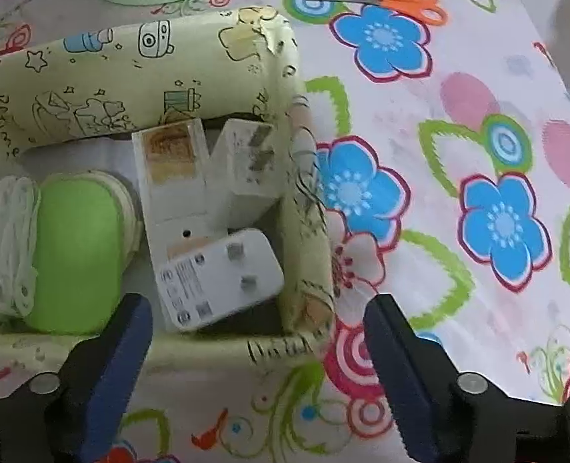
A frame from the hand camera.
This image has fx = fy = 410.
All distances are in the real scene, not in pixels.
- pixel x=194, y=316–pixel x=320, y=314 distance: 4.7cm.
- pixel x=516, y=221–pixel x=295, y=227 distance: 18.5cm.
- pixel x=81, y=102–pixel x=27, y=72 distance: 3.7cm.
